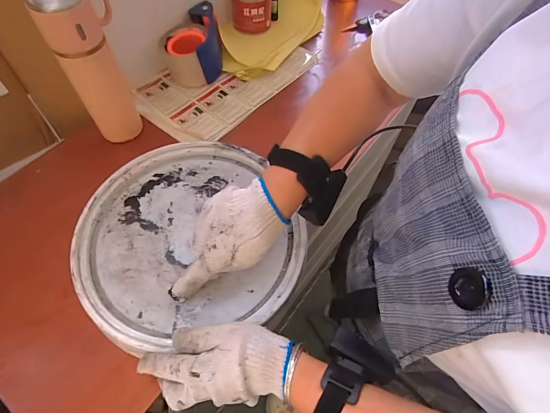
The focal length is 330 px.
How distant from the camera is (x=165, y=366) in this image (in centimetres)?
33.2

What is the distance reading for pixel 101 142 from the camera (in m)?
0.539

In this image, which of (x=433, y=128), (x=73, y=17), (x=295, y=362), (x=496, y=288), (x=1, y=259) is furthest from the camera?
(x=1, y=259)

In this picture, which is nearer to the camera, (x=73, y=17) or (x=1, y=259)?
(x=73, y=17)

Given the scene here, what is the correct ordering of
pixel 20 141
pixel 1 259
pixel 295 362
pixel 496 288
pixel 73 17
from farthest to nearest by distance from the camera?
pixel 20 141 → pixel 1 259 → pixel 73 17 → pixel 295 362 → pixel 496 288

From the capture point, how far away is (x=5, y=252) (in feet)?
1.446

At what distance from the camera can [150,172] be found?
0.490 meters

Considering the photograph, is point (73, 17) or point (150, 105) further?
point (150, 105)

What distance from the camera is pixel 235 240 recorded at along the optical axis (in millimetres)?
340

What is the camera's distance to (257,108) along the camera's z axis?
0.593 m

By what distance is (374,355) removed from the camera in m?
0.355

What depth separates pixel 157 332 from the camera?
37.6cm

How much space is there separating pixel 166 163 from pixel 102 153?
0.123m

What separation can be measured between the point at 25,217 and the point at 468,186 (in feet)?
1.824

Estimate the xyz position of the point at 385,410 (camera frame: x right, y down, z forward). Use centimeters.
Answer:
(9.4, 17.5, 28.0)

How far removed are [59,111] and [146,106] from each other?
0.516 feet

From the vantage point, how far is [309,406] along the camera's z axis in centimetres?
30.0

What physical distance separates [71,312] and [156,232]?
13.9cm

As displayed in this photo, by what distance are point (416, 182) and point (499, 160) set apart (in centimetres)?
6.0

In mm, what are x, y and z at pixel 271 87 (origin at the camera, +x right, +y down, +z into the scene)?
(-8, -228, 622)

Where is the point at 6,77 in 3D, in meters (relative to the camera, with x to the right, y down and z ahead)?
(-0.422, -0.203, 0.511)

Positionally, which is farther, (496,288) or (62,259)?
(62,259)

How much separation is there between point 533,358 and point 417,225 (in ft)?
0.338
